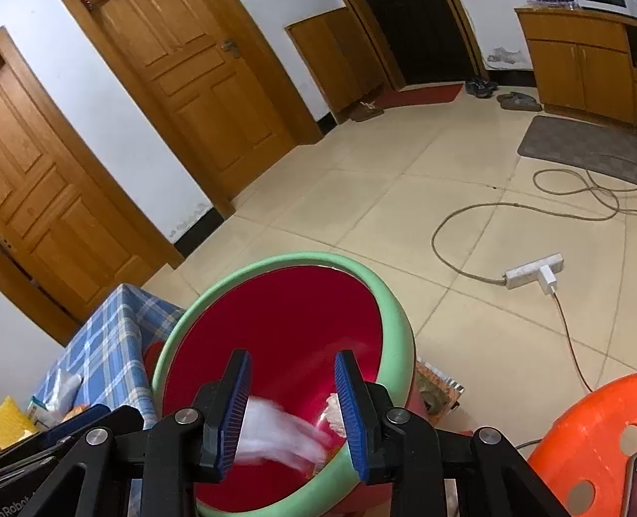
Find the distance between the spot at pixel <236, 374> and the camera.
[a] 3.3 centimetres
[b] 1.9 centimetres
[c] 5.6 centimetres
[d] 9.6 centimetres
d
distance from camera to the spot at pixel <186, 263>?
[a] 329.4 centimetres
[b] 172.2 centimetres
b
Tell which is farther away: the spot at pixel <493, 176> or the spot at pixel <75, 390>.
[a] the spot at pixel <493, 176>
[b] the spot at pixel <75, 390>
a
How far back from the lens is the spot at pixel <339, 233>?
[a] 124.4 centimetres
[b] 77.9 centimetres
a
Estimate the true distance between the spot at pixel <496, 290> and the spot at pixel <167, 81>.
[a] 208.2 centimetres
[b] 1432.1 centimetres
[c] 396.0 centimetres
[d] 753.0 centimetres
a
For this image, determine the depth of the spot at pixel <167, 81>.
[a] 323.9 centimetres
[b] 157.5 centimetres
b
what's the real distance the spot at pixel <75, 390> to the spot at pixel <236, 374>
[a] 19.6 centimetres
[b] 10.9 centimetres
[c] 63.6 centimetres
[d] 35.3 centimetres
d
